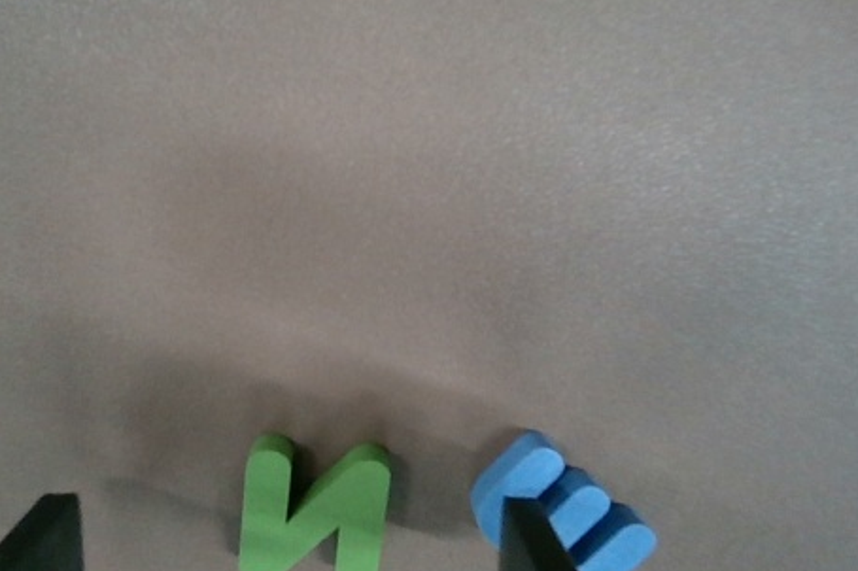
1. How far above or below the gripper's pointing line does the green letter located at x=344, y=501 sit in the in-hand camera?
up 1.4 centimetres
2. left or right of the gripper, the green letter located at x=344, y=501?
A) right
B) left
A)
